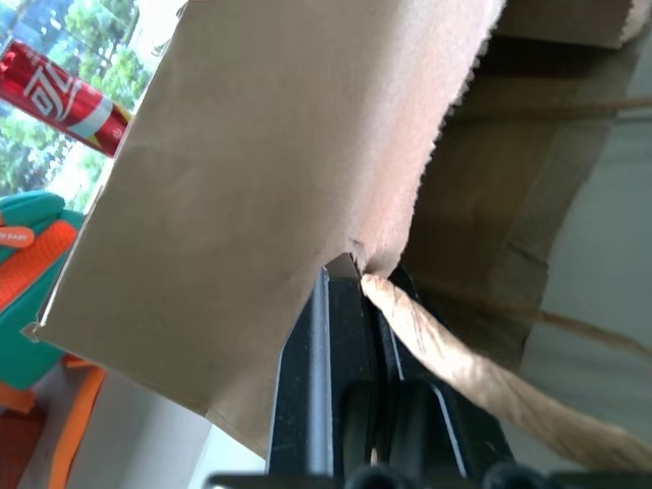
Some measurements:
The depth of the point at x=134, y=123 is 122 millimetres.
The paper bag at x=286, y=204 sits 121 millimetres from the camera.
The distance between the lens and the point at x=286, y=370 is 62 millimetres.
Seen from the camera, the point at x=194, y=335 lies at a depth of 112 millimetres.
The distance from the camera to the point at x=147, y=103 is 124 millimetres.
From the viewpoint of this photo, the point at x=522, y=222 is 128 millimetres away.
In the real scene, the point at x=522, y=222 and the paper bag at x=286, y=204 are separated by 74 millimetres, point to point.
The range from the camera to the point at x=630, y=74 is 124 millimetres.
